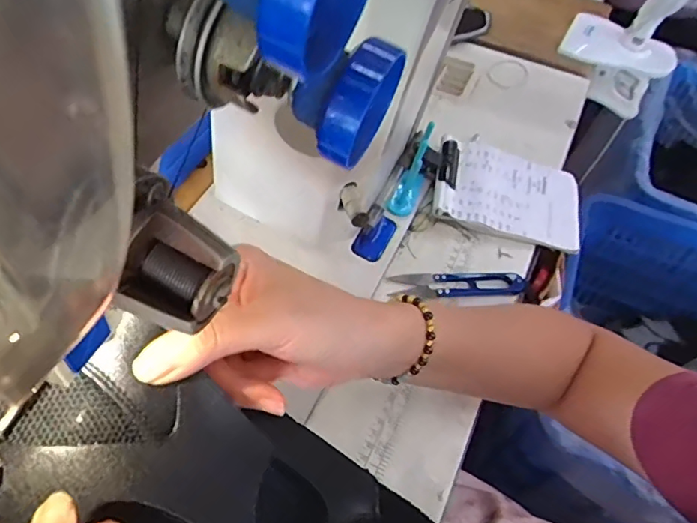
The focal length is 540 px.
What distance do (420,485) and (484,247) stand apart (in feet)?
0.766

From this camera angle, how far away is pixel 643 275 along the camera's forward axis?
973 mm

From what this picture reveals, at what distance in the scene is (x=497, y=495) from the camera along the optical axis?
1.979 ft

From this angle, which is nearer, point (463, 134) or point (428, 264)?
point (428, 264)

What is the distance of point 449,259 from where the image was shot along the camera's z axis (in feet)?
1.659

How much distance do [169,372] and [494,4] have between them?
0.772m

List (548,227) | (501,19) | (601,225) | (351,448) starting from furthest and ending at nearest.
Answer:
(601,225) > (501,19) > (548,227) > (351,448)

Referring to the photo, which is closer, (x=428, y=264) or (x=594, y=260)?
(x=428, y=264)

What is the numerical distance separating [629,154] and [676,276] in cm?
22.5

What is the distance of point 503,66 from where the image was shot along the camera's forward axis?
754 mm

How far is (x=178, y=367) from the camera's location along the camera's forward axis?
0.208 meters

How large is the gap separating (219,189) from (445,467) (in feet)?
0.973

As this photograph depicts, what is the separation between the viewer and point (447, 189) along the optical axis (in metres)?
0.524

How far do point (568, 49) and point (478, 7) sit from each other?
0.165 metres

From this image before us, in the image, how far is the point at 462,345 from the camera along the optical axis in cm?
31.1

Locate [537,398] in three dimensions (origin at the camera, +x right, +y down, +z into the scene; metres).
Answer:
(0.133, 0.096, 0.376)

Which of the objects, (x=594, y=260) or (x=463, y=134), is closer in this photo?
(x=463, y=134)

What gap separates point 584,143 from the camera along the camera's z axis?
87.6 centimetres

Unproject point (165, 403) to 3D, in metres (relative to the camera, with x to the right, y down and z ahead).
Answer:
(-0.072, 0.056, 0.211)

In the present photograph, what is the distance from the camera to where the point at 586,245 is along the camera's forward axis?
3.098ft

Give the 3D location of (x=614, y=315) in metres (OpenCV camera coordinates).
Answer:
(0.535, 0.108, 1.077)

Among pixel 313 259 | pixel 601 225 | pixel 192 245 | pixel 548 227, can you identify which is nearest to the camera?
pixel 192 245

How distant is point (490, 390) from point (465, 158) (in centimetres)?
28.5
